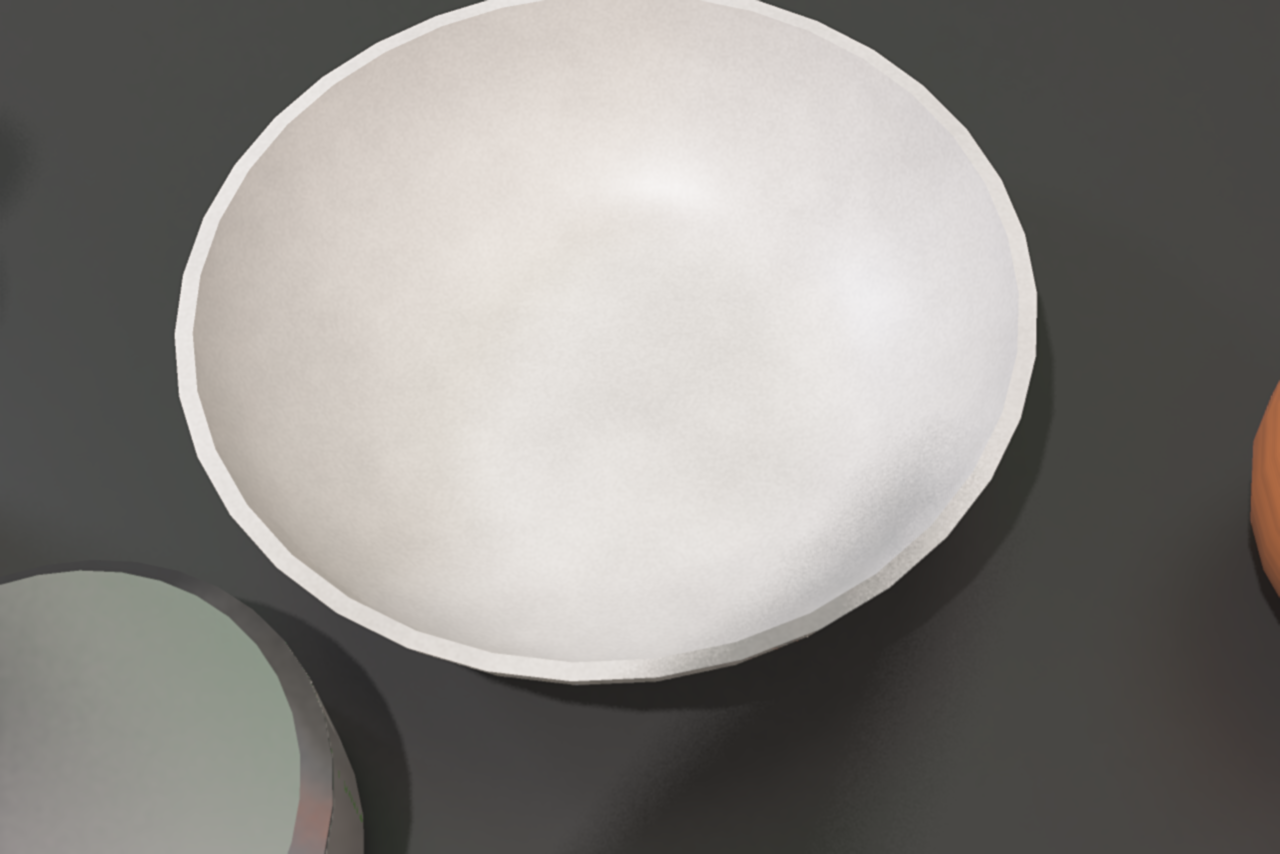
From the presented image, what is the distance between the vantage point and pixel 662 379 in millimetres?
316

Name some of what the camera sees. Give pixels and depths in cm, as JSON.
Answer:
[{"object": "bowl", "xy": [606, 334], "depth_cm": 32.2}]

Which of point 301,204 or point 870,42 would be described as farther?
point 870,42

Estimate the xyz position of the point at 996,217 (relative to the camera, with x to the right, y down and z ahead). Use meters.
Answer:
(0.063, -0.037, 0.292)

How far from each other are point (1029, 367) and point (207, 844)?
149mm

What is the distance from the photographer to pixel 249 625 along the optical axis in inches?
10.18

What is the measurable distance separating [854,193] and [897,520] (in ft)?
0.244

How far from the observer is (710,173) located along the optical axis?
0.334 meters

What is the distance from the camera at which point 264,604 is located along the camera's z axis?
11.73 inches

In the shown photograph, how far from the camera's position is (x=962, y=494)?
262 mm

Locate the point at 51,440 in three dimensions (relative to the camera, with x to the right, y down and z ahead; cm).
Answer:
(-11.3, 0.3, 31.8)

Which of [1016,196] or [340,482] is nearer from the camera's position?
[340,482]

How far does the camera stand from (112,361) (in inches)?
12.89

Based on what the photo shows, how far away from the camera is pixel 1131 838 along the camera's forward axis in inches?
10.62

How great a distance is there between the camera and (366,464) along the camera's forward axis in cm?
30.2

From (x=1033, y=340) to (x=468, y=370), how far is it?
0.107 m

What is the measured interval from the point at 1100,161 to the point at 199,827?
8.78 inches
